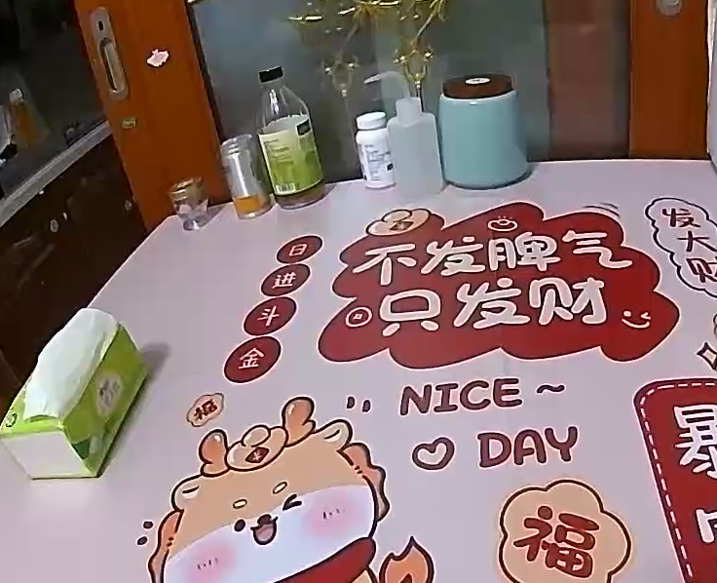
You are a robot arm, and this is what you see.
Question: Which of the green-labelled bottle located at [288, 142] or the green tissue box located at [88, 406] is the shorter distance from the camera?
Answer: The green tissue box

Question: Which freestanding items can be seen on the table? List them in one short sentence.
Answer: There is a pack of tissues, a small glass jar, a can, a bottle with a green label, a small white bottle, a squeeze bottle and a teal canister.

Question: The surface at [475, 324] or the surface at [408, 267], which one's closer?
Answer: The surface at [475, 324]

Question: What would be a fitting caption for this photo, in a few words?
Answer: Festive cartoon tabletop with assorted containers

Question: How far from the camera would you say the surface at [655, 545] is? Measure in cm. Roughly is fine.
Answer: 30 cm

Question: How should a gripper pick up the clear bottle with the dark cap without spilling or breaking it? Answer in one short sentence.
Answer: Grip it gently but firmly around the body and keep it upright while lifting.

